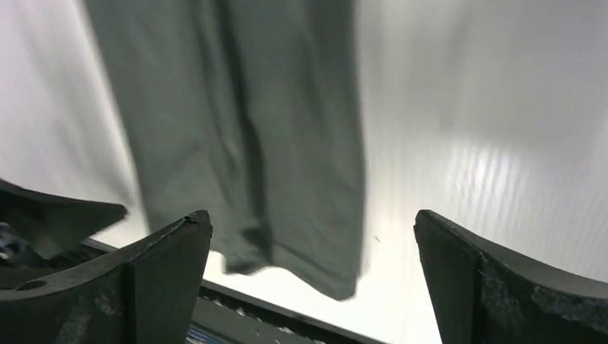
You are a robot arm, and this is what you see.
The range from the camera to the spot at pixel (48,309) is 6.1 centimetres.
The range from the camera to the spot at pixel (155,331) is 9.9 centimetres.
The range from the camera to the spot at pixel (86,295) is 7.1 centimetres.
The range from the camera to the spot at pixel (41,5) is 28.8 centimetres.
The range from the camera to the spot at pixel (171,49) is 24.5 centimetres.
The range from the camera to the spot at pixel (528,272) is 7.9 centimetres.
